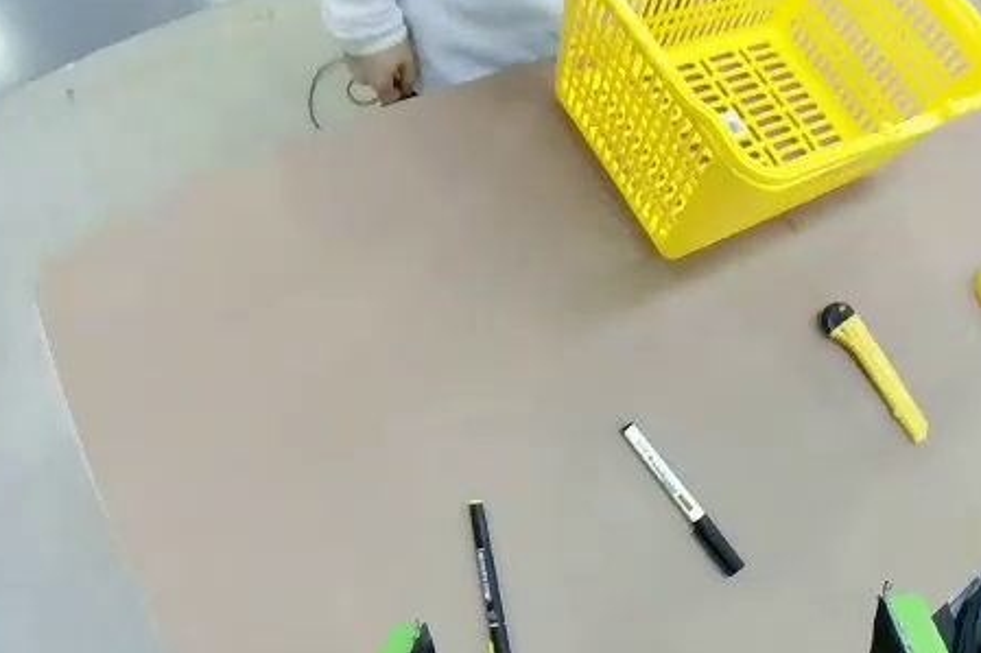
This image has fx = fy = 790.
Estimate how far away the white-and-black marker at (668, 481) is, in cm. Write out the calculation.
True size ≈ 13.7 cm
Edge pixels: (626, 424), (736, 571)
Apparent size = sqrt((736 - 626)^2 + (571 - 424)^2) = 184 px
Depth = focal length * true size / apparent size = 790 * 13.7 / 184 = 58.8 cm
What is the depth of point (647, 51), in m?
0.471
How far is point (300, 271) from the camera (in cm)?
55.4
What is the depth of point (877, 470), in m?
0.643
